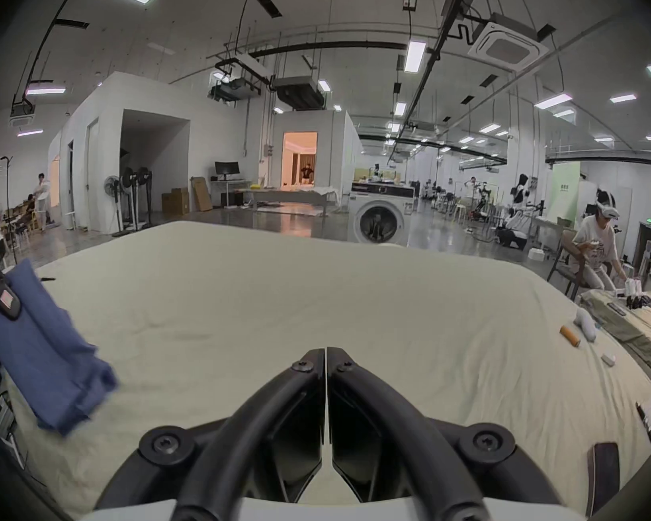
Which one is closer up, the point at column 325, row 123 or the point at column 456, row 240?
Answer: the point at column 456, row 240
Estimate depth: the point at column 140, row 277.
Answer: roughly 1.7 ft
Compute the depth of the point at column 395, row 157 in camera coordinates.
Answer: roughly 23.2 ft
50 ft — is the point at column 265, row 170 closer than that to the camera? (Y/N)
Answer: Y
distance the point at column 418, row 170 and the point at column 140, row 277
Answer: roughly 26.7 ft
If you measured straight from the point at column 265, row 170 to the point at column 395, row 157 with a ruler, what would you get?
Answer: roughly 14.5 ft
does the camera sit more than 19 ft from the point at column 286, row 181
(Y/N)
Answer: Y
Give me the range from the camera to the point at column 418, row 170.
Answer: roughly 23.0 ft
